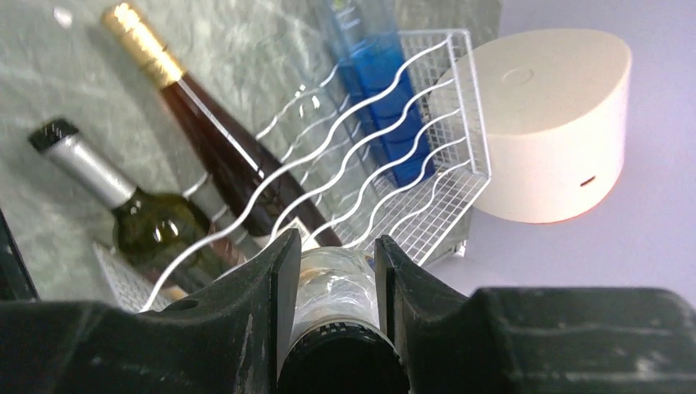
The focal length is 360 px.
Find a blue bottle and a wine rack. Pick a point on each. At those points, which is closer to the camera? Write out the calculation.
Blue bottle: at (356, 20), depth ≈ 35.6 cm
Wine rack: at (416, 211), depth ≈ 47.1 cm
Compare the depths: 35.6 < 47.1
Answer: blue bottle
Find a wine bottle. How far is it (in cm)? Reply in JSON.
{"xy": [238, 160], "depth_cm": 32.5}
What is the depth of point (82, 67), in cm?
27.6
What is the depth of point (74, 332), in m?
0.033
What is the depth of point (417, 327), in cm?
6.3
